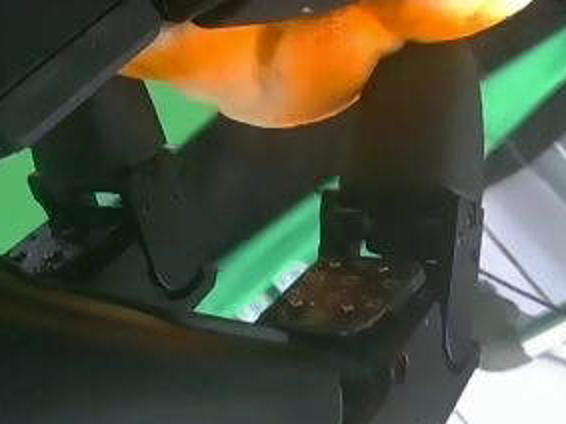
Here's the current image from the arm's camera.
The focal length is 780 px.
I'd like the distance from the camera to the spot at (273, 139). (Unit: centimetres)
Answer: 93.4
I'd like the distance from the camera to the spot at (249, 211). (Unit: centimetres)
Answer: 93.3
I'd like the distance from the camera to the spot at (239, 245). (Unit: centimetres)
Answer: 92.9
